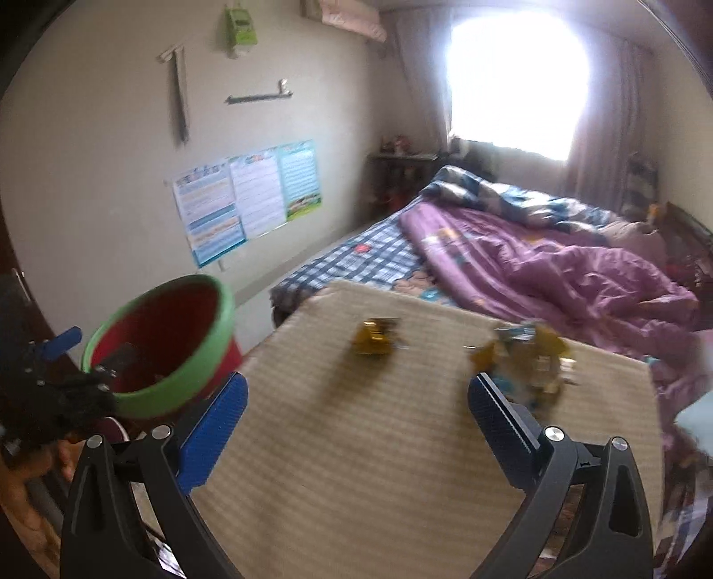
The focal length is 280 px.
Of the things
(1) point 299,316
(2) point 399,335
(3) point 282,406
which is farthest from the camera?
(1) point 299,316

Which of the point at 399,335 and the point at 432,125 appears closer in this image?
the point at 399,335

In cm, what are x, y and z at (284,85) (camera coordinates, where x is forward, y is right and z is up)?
(145.4, -51.6, 152.7)

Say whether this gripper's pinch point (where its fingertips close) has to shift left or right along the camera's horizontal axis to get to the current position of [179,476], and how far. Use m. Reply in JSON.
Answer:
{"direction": "left", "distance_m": 0.050}

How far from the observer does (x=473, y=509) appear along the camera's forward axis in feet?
0.520

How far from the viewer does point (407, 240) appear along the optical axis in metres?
1.339

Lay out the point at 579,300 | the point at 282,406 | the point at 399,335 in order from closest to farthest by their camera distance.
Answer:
the point at 282,406, the point at 399,335, the point at 579,300

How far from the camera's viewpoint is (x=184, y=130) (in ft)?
3.449

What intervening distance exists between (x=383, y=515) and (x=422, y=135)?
3.087m

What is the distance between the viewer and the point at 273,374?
29.1 cm

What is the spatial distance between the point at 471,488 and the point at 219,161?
1785mm

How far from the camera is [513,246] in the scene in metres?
1.095

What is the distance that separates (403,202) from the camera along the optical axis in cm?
276.2

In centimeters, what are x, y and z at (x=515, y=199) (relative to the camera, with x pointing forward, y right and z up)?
(135.6, 94.8, 60.4)

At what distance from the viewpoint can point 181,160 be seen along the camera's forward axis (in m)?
1.134

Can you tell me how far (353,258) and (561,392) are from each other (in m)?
1.047

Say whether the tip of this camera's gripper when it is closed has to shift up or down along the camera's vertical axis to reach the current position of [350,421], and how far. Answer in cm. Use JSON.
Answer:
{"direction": "down", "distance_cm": 7.8}

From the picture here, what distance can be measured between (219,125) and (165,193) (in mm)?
515

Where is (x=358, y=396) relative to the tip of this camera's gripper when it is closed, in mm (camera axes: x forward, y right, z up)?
(136, 1, -60)

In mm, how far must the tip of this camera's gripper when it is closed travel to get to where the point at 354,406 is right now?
143

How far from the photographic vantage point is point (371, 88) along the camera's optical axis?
7.215 ft

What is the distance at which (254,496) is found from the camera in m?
0.178

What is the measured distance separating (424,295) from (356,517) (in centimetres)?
87.0

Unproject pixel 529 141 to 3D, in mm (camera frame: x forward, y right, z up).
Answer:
(1908, 1658, 1527)

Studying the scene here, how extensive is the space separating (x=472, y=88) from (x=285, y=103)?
1.804 metres

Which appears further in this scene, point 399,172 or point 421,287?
point 399,172

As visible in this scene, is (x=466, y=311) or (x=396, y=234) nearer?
(x=466, y=311)
